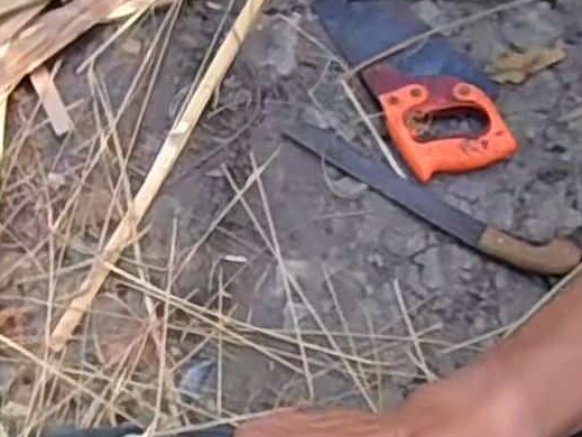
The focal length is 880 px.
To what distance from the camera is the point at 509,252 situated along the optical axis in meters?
0.855

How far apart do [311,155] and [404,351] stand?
0.226 meters

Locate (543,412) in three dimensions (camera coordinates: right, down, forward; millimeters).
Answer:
(106, 82, 374)

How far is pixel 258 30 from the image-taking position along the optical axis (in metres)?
0.990

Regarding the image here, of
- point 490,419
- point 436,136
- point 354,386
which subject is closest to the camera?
point 490,419

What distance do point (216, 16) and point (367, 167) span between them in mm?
267

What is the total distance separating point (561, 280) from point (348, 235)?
0.209 meters

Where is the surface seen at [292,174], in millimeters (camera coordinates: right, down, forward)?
(1, -46, 912)

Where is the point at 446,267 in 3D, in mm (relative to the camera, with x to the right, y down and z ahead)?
(153, 48, 870)

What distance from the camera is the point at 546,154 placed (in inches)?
36.23

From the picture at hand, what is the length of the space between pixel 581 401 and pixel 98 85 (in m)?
0.709

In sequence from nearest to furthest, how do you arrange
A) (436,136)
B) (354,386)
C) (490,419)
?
(490,419)
(354,386)
(436,136)

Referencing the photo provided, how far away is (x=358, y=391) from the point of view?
834mm

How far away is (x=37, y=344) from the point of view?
84.6 centimetres

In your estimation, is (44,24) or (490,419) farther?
(44,24)

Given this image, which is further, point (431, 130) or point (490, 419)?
point (431, 130)

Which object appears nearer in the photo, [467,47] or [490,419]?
[490,419]

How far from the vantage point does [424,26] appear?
3.239 ft

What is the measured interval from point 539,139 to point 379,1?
0.792ft

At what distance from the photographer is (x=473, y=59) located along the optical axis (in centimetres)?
95.9

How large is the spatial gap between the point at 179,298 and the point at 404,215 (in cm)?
23.9

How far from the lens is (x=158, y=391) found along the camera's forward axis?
0.836m

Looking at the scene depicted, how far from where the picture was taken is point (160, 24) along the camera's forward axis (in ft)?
3.273
